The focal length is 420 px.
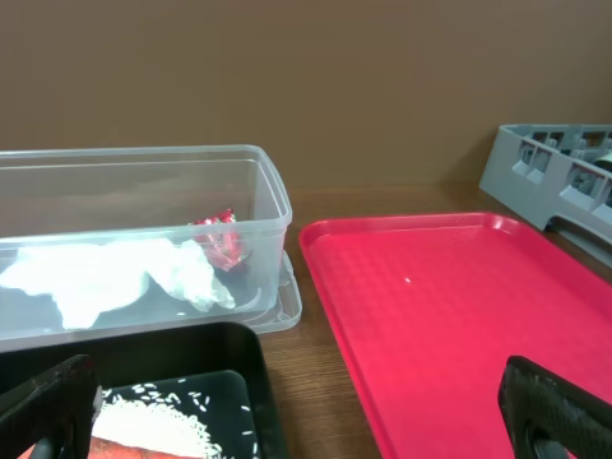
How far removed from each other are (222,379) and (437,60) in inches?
20.41

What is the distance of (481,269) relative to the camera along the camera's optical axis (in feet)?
1.499

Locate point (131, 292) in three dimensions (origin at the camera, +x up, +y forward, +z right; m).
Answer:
(-0.051, 0.331, -0.140)

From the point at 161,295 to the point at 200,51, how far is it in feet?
1.098

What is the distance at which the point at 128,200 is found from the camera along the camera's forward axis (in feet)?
1.481

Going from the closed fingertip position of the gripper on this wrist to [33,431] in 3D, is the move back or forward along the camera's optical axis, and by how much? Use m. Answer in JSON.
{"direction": "back", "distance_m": 0.023}

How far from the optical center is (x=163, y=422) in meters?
0.271

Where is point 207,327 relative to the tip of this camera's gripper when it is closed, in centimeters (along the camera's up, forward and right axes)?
(-3.6, 20.1, -6.9)

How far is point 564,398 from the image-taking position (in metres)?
0.073

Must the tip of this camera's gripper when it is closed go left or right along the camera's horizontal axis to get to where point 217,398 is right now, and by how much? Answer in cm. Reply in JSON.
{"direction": "left", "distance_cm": 6.1}

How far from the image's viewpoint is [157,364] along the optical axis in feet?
0.977

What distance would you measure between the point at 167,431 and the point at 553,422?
252mm

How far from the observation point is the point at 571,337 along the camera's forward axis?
37.0cm

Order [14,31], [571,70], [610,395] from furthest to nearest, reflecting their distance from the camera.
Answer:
[571,70]
[14,31]
[610,395]

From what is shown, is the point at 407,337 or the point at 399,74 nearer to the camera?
the point at 407,337

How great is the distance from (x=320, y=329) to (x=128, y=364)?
15.7cm

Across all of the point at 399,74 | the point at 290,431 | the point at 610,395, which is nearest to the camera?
the point at 290,431

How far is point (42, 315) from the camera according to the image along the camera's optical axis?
320 mm

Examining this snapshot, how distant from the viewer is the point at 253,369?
290 mm

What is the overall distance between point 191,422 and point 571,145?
2.349 ft

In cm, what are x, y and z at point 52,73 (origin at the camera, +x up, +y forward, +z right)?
(19.1, 49.9, -30.9)

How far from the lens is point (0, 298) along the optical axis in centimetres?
29.7

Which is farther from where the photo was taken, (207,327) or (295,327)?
(295,327)

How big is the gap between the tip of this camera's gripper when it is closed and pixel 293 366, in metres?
0.242

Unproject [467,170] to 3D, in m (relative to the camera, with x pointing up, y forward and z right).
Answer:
(0.098, 0.686, 0.267)

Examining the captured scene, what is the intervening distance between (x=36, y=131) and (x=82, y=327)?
32.5cm
